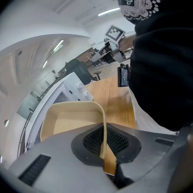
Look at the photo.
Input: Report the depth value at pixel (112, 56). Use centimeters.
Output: 23.9 cm.
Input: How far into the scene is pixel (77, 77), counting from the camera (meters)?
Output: 0.336 m.
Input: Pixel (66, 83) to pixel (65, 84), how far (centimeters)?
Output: 0.9 cm.
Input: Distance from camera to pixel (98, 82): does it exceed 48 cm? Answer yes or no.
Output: Yes.
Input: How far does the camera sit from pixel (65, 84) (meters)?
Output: 0.294 m.
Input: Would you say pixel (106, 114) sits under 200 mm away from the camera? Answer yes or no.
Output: No.
